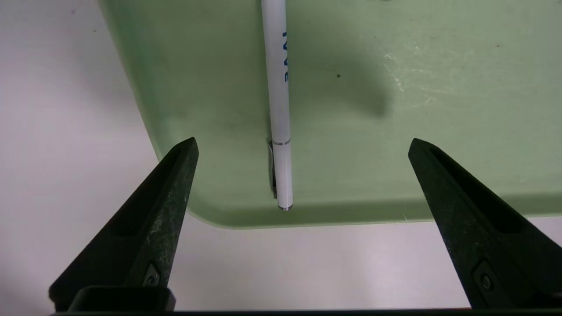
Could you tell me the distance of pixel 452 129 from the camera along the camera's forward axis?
147 millimetres

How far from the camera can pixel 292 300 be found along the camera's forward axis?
9.86 inches

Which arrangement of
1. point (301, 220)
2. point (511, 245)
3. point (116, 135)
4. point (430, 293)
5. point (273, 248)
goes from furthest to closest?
1. point (430, 293)
2. point (273, 248)
3. point (301, 220)
4. point (116, 135)
5. point (511, 245)

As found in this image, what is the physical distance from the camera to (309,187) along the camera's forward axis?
17.0cm

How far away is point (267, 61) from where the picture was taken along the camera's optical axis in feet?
0.401

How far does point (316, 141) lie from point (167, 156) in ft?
0.254

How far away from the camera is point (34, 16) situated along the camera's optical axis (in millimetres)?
116

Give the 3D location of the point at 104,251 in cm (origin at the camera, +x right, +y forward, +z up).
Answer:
(-4.3, 6.9, -2.3)

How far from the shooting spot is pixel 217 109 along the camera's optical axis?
140 mm

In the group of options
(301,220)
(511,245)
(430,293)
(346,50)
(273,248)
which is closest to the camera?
(511,245)

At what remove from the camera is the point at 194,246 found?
0.204 m

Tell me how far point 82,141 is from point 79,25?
6.1 cm

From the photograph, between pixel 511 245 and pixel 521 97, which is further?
pixel 521 97

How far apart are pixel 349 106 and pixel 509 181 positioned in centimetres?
11.5

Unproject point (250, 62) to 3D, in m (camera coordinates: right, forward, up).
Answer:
(-0.013, 0.126, 0.042)

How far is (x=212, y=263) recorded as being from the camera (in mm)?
215

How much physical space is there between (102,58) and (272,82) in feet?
0.252

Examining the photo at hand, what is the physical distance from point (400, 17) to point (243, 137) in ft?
0.294

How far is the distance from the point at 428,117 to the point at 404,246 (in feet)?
0.354

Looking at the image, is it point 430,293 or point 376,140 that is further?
point 430,293

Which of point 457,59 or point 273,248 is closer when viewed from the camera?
point 457,59

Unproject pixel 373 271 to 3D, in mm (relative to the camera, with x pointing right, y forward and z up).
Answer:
(77, 225, -93)

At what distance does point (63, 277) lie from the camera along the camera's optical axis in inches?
2.49
